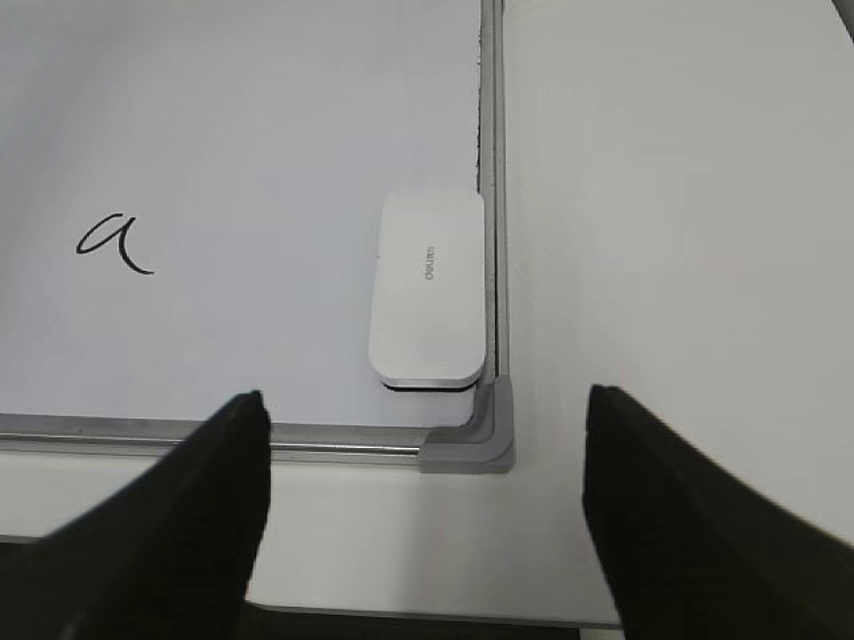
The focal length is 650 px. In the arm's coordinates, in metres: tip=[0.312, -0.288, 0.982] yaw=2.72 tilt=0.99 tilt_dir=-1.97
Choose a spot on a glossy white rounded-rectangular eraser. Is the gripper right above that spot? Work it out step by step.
Glossy white rounded-rectangular eraser: pixel (427, 291)
Where the gripper would land: (429, 601)
Gap right in the picture ≈ 0.000 m
Gap up in the picture ≈ 0.170 m
Picture right, in the arm's axes = (cos(yaw), sin(yaw)) = (cos(2.72), sin(2.72)) = (-0.912, 0.409)
Picture up, in the arm's axes = (-sin(yaw), cos(yaw)) = (-0.409, -0.912)
Move = gap right * picture right + gap up * picture up = 0.000 * (-0.912, 0.409) + 0.170 * (-0.409, -0.912) = (-0.070, -0.155) m
Target = tip + move = (0.312, -0.288) + (-0.070, -0.155) = (0.242, -0.443) m
Distance to move = sqrt((-0.070)^2 + (-0.155)^2) = 0.170 m
Lined up (within 0.02 m)? 0.170 >= 0.02, so no
